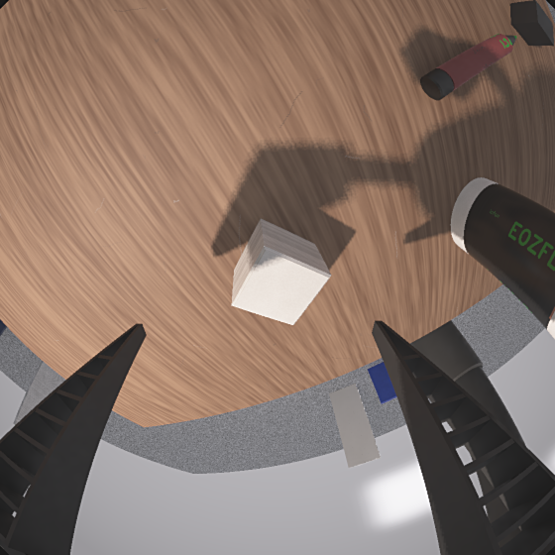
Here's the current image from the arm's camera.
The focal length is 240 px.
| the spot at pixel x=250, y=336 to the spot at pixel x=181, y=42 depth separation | 0.112m. |
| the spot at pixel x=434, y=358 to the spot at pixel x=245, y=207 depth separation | 0.192m. |
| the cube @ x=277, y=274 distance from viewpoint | 0.107m. |
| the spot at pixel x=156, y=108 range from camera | 0.087m. |
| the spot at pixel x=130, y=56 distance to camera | 0.067m. |
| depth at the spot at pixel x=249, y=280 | 0.108m. |
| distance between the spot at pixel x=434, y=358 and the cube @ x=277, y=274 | 0.354m. |
